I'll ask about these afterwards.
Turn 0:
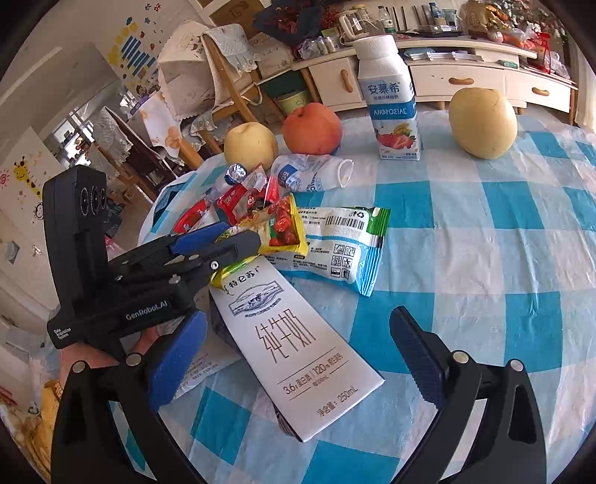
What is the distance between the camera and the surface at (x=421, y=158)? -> 8 inches
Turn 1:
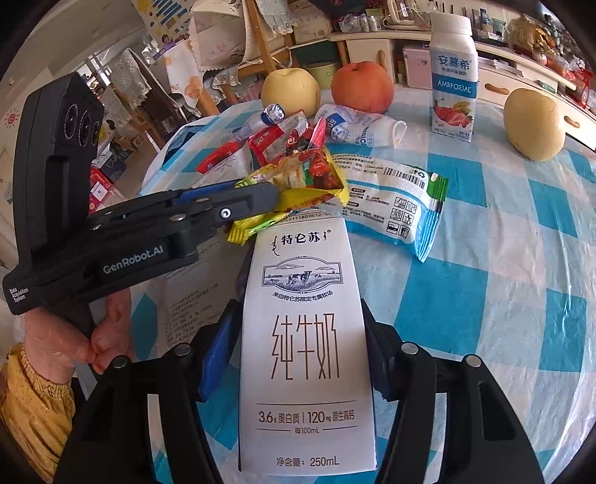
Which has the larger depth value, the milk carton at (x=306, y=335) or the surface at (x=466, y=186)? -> the surface at (x=466, y=186)
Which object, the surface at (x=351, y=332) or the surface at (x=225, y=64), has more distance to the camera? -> the surface at (x=225, y=64)
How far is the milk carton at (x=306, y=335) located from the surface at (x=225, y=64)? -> 64 inches
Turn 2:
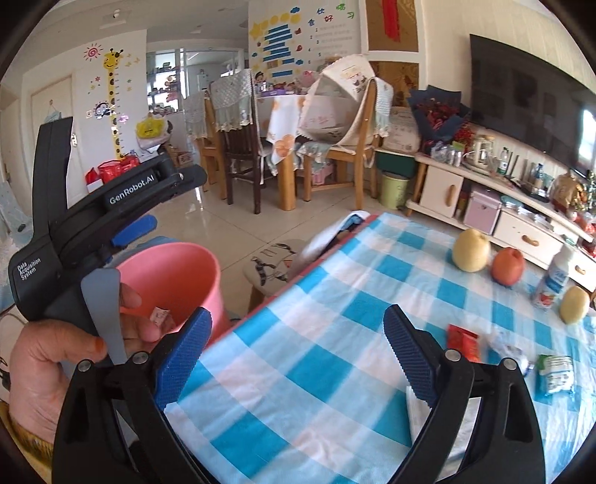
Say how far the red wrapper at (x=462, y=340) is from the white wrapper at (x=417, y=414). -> 4 inches
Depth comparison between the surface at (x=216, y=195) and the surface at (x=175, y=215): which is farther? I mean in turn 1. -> the surface at (x=216, y=195)
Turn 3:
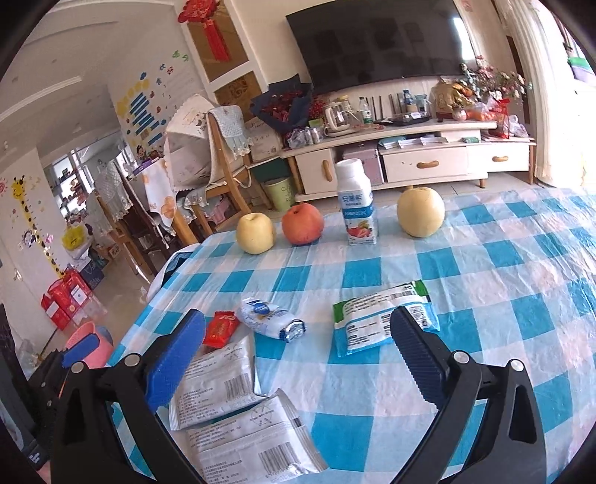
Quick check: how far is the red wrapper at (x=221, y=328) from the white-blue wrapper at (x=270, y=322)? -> 3 inches
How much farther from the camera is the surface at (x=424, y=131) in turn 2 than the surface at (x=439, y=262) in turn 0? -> 42 inches
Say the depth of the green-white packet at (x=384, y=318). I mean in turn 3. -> 9 inches
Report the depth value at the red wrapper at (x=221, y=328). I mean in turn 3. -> 11 inches
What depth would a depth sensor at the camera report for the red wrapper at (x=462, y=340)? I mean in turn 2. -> 9 inches
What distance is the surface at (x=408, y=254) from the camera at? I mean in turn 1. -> 5 inches
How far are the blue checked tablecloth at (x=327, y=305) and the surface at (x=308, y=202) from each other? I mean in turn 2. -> 57 inches
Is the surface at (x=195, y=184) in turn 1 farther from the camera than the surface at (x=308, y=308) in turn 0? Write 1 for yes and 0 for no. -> 1
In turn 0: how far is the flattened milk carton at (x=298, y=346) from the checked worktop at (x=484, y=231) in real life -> 6 inches
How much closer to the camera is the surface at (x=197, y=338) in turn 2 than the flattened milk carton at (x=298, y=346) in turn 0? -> 1 inch
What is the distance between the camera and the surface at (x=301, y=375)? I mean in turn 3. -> 9 inches
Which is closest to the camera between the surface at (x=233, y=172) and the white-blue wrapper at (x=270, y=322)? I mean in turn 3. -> the white-blue wrapper at (x=270, y=322)
